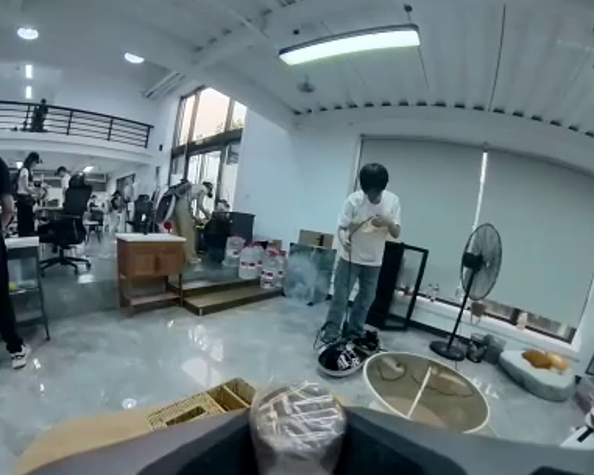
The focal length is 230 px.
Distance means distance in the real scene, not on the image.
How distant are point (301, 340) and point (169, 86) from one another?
873.6 centimetres

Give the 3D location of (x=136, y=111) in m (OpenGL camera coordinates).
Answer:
(-5.397, 4.581, -7.029)

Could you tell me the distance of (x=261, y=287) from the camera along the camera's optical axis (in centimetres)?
358.7

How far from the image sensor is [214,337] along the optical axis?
200.4 cm

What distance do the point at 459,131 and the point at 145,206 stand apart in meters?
6.938

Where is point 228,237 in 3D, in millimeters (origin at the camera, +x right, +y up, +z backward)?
(-1199, 21, -4074)

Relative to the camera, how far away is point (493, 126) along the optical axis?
2.610 metres

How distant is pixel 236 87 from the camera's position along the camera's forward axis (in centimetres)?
320.3

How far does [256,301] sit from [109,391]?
7.291 feet

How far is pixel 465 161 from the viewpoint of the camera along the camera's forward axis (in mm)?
3057

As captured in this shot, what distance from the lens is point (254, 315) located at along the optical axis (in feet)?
8.741

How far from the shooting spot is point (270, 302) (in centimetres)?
318.9

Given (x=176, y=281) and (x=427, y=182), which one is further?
(x=427, y=182)

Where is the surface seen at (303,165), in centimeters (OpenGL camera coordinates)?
(11.1, 129.3, -426.4)

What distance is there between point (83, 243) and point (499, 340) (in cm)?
775.0

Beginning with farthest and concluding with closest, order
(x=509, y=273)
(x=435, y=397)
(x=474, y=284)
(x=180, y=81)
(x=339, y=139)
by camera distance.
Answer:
(x=180, y=81) → (x=339, y=139) → (x=509, y=273) → (x=474, y=284) → (x=435, y=397)

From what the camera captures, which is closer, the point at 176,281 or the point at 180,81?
the point at 176,281

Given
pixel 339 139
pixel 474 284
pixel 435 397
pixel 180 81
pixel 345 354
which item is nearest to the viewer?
pixel 435 397

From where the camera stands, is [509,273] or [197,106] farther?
[197,106]

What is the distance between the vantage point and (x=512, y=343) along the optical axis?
2.269 meters

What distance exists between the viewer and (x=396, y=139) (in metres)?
3.599

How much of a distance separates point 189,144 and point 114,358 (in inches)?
267.88

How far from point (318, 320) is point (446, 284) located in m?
1.989
